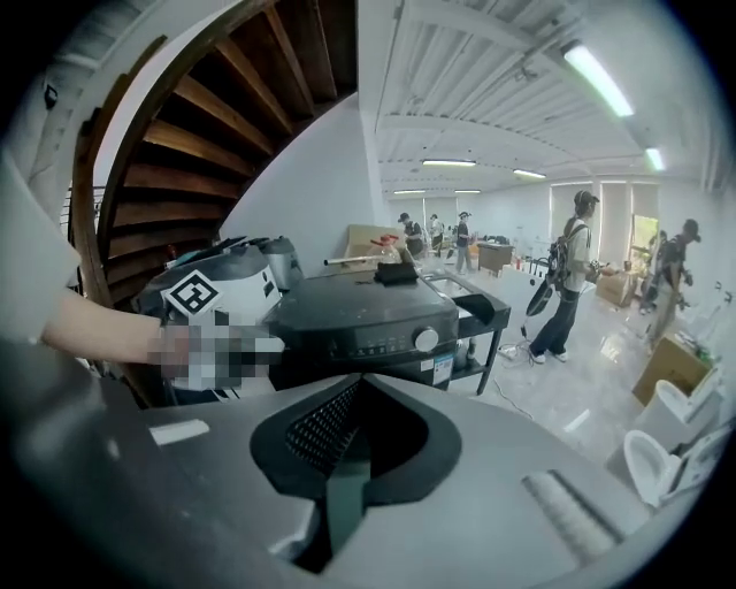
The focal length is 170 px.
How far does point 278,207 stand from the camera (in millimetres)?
1525

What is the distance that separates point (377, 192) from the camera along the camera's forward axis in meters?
1.94

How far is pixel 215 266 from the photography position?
548mm

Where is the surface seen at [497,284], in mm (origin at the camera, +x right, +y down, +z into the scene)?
(2727, -111, 3122)

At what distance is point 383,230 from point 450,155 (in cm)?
289.3

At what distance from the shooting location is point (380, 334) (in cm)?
41.7

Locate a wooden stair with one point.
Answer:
[196,114]

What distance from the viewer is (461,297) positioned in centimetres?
106.5

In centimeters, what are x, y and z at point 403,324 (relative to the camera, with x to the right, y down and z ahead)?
(8.9, 8.5, 41.4)

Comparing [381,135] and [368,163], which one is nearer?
[368,163]

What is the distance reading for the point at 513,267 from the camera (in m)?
2.35

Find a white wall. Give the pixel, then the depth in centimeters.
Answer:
[312, 184], 148.3 centimeters

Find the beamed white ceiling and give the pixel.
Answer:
[460, 70]

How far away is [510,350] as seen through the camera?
5.059ft

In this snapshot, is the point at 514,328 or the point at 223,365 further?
the point at 514,328

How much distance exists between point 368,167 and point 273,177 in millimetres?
938

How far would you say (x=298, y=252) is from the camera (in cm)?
171.3

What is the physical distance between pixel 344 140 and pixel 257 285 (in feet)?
5.17

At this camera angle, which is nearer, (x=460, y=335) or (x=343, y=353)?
(x=343, y=353)

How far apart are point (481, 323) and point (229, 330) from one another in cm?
108.4
